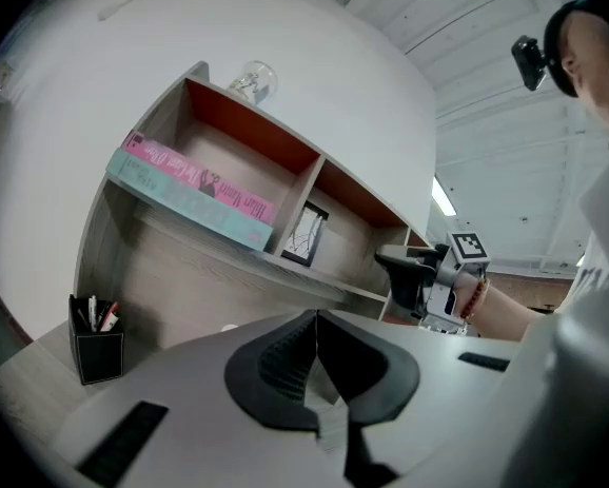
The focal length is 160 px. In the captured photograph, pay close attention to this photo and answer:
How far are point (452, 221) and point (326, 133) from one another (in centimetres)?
346.0

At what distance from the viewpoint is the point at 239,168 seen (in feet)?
1.090

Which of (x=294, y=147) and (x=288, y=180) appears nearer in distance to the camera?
(x=294, y=147)

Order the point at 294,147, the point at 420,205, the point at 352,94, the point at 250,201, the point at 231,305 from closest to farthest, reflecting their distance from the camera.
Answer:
the point at 250,201, the point at 294,147, the point at 231,305, the point at 352,94, the point at 420,205

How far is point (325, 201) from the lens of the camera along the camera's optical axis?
0.430m

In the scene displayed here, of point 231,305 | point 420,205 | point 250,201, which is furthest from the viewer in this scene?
point 420,205

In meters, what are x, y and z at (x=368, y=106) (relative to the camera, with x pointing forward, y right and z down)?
(0.474, 0.246, -0.543)

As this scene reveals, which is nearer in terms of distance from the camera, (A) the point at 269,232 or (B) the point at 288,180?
(A) the point at 269,232

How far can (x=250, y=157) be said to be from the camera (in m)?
0.337

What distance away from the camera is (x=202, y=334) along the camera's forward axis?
32.6 centimetres

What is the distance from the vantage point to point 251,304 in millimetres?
367

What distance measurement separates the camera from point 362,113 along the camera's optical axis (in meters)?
0.464

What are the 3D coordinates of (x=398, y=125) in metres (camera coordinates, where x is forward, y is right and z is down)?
(0.551, 0.430, -0.544)

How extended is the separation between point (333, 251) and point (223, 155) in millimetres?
374

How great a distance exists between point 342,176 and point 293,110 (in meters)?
0.272

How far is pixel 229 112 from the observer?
23.1 cm

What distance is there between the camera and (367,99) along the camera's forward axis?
0.471 m

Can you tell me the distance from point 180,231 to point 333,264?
389 mm

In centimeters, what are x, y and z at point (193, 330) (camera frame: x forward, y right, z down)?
(31.8, -26.6, 20.8)

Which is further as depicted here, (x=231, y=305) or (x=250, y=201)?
(x=231, y=305)

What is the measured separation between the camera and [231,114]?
0.236 m

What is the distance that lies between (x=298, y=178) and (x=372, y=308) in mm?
378

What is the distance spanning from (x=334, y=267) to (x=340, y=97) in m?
0.587
